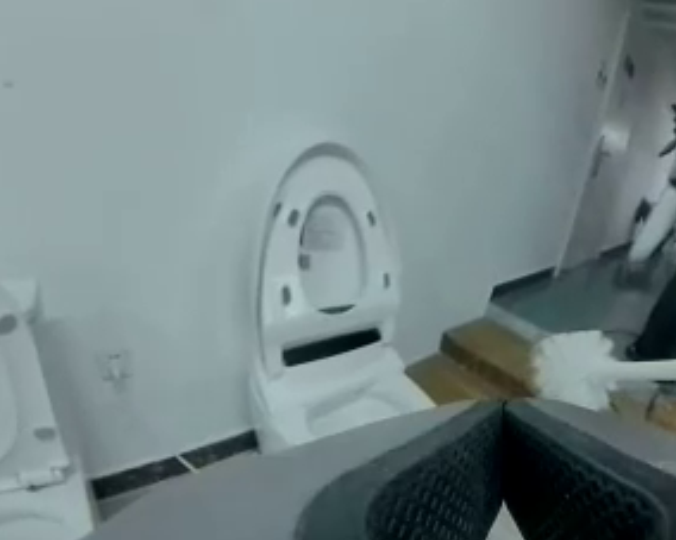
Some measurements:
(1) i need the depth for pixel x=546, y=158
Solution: 167 centimetres
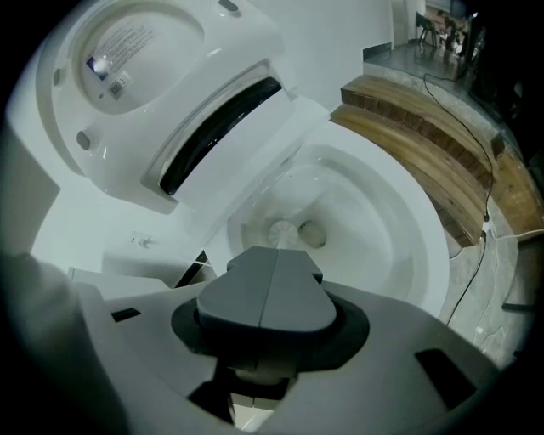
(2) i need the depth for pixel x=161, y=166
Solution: 18 centimetres
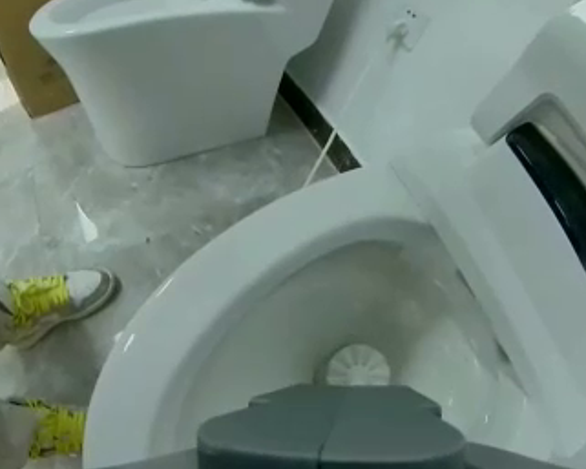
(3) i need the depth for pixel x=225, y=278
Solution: 21 centimetres
